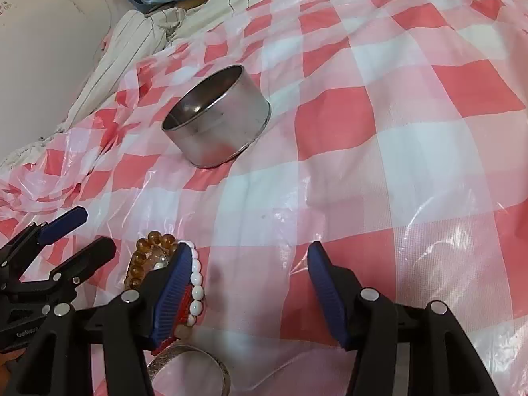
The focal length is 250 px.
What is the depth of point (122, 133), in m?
0.38
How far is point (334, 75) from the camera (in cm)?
17.5
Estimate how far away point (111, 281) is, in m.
0.19
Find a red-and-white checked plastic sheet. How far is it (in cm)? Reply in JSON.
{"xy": [413, 142], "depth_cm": 11.1}
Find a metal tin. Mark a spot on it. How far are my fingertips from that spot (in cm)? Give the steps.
Where the fingertips would meet: pixel (252, 255), depth ≈ 12.9 cm
Metal tin: pixel (223, 115), depth ≈ 18.8 cm
Forward = object depth − fingertip depth = 18.8 − 12.9 = 5.9 cm
Right of the fingertips ≈ -2.3 cm
Down from the fingertips ≈ -9.4 cm
Distance = √(forward² + right² + down²) = √(5.9² + (-2.3)² + (-9.4)²) = 11.3 cm
